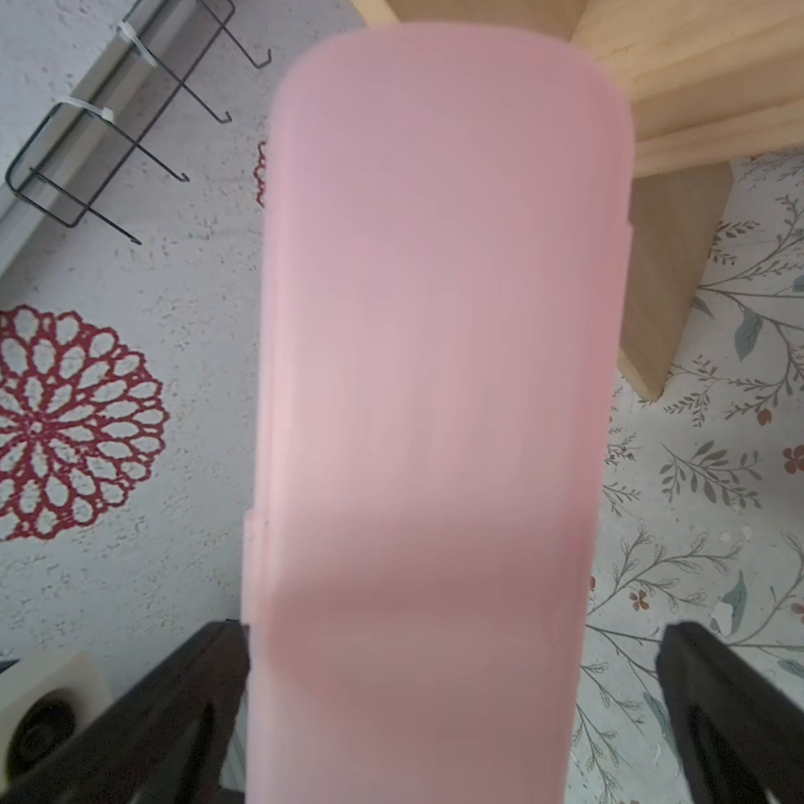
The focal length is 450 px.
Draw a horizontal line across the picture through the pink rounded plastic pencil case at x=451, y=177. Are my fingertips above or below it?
below
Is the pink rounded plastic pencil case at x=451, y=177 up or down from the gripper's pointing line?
up
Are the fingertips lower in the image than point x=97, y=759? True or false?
false
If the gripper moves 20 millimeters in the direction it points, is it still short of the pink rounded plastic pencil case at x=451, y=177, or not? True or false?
true
